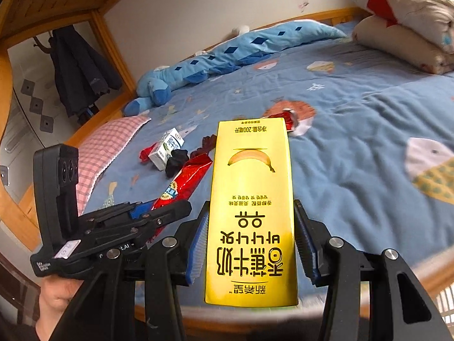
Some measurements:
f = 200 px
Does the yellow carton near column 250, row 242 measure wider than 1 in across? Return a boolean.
True
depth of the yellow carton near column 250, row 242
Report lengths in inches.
3.8
